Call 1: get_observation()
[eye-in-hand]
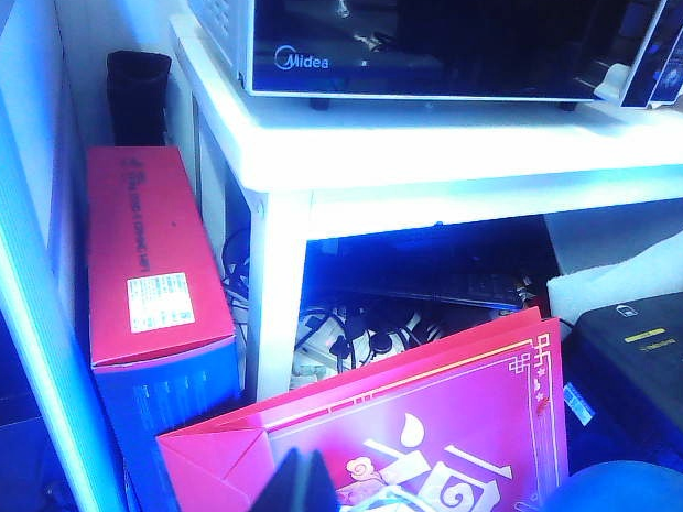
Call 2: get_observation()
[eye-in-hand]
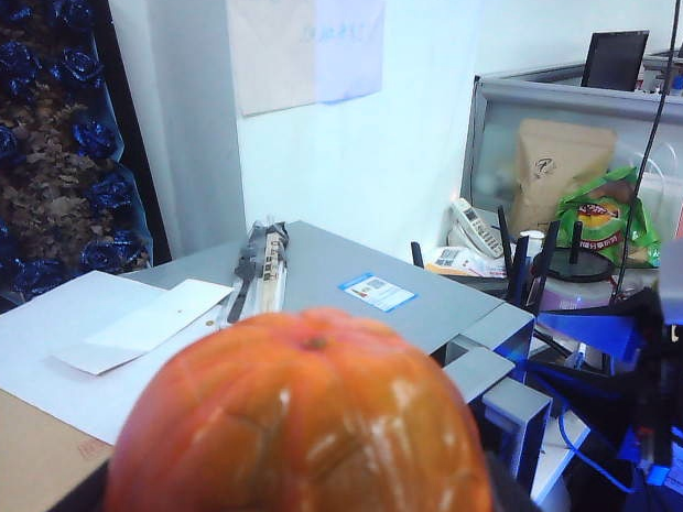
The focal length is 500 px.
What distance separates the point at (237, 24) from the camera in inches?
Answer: 23.9
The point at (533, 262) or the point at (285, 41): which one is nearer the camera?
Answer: point at (285, 41)
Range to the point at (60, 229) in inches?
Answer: 23.0
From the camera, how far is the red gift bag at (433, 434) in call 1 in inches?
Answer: 19.7
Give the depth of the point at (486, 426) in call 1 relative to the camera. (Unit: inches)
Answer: 20.5
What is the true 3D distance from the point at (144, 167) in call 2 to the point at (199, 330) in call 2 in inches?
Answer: 12.4
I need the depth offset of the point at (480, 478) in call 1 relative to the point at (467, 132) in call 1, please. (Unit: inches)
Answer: 3.3
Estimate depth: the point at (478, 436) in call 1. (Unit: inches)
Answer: 20.5
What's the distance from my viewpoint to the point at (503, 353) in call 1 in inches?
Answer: 20.0
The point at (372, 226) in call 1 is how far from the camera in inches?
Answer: 18.2
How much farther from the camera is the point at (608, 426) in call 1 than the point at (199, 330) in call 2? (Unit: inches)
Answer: 7.7
